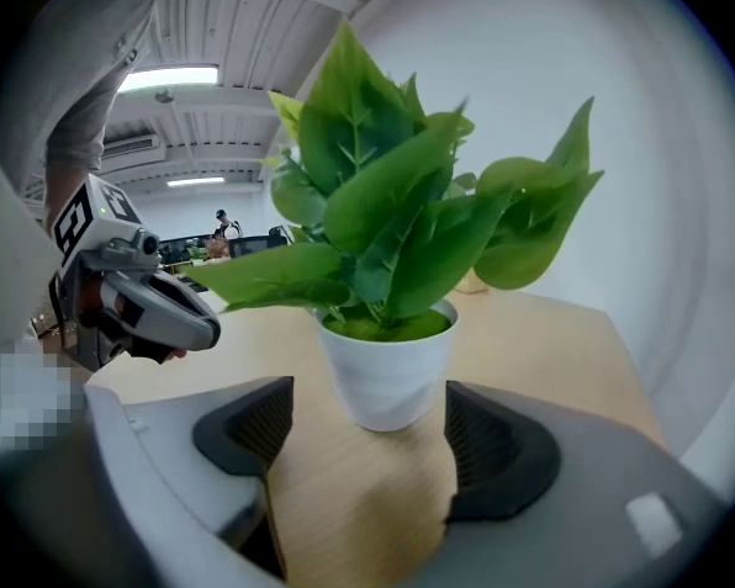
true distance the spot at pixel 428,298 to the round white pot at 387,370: 0.047 metres
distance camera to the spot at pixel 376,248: 0.091 metres
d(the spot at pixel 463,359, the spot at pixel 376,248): 0.199 metres
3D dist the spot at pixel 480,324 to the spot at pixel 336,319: 0.287 metres
